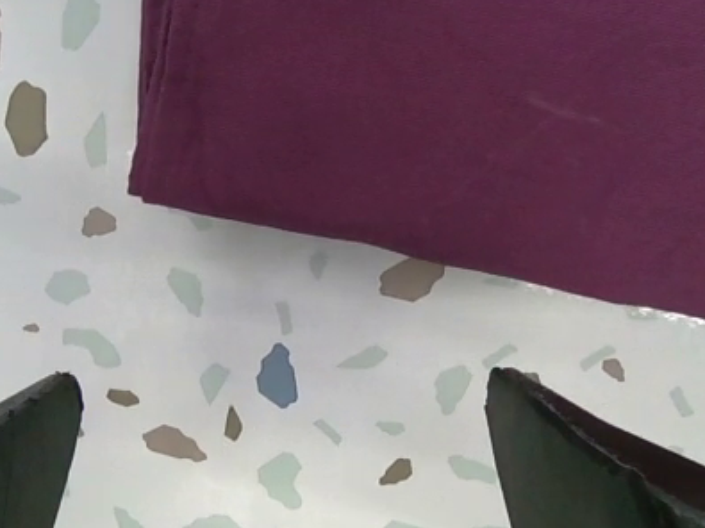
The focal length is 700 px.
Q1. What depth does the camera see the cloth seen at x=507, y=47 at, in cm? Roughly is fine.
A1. 17

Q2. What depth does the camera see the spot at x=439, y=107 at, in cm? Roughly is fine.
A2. 18

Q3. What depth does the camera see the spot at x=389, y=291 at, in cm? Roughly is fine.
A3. 20

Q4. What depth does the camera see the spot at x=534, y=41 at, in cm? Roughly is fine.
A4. 17

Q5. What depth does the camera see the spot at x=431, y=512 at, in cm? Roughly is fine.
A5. 22

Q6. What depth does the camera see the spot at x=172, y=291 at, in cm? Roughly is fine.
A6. 20

